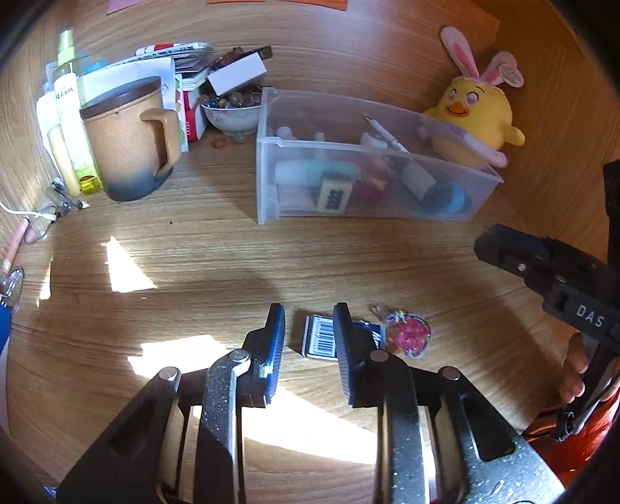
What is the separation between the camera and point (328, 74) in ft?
1.029

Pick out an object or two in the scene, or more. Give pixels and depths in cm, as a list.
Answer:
- small blue barcoded box [323, 337]: 13.7 cm
- pink beaded charm [412, 333]: 15.0 cm

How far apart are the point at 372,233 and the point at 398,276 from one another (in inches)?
1.91

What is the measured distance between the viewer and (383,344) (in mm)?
144

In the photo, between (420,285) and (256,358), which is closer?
(256,358)

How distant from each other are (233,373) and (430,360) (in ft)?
0.452

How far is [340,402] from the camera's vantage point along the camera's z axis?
0.119m

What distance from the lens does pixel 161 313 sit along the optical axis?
137mm

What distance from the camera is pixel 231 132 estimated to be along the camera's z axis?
0.947 ft

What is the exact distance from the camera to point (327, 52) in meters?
0.282

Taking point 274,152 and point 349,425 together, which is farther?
point 274,152

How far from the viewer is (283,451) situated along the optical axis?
0.097m

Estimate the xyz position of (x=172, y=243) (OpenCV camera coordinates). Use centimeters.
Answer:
(-11.5, -0.6, 17.5)

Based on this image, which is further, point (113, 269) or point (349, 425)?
point (113, 269)

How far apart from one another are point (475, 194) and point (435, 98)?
0.292 m

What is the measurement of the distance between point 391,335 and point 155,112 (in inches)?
10.20

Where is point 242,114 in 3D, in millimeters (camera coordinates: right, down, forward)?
(-85, -171, 257)

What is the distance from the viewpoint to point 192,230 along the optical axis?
0.612 ft
